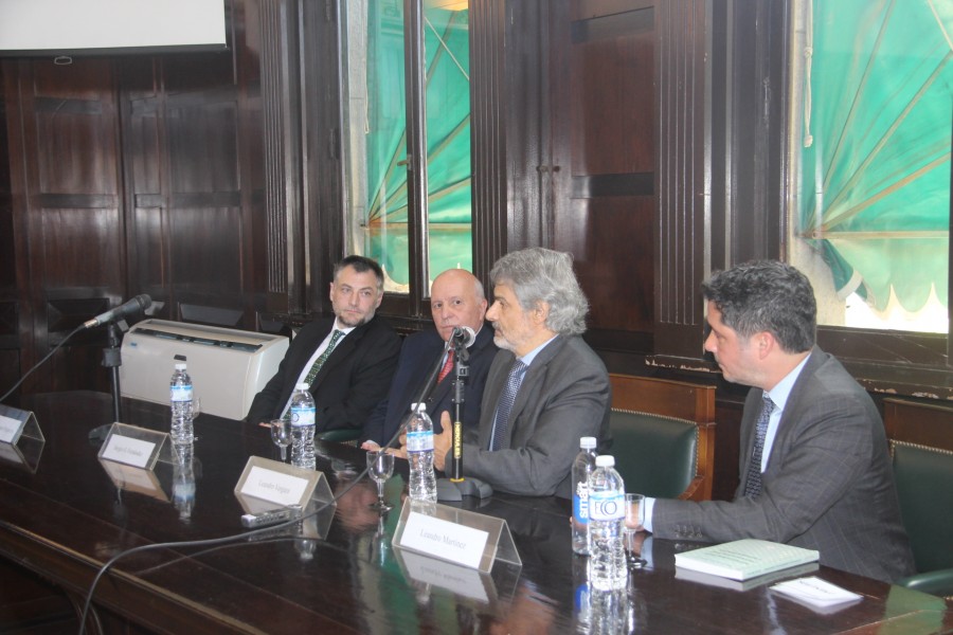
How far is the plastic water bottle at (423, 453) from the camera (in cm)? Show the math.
Opposite edges: (417, 403), (423, 502)
Actual size ≈ 21.5 cm
Size in the image = √((423 - 417)² + (502 - 403)²) = 99 px
Focal length ≈ 1020 px
Depth = focal length × actual size / size in the image = 1020 × 21.5 / 99 = 221.5 cm
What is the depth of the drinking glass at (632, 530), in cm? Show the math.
Opposite edges: (635, 493), (635, 568)
Actual size ≈ 13.9 cm
Size in the image = 568 - 493 = 75 px
Depth = focal length × actual size / size in the image = 1020 × 13.9 / 75 = 189.0 cm
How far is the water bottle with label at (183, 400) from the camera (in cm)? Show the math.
Opposite edges: (181, 355), (182, 446)
Actual size ≈ 26.6 cm
Size in the image = √((182 - 181)² + (446 - 355)²) = 91 px
Depth = focal length × actual size / size in the image = 1020 × 26.6 / 91 = 298.2 cm
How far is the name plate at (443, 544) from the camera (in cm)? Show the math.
Opposite edges: (403, 527), (484, 551)
Actual size ≈ 14.7 cm
Size in the image = √((484 - 403)² + (551 - 527)²) = 84 px
Depth = focal length × actual size / size in the image = 1020 × 14.7 / 84 = 178.5 cm
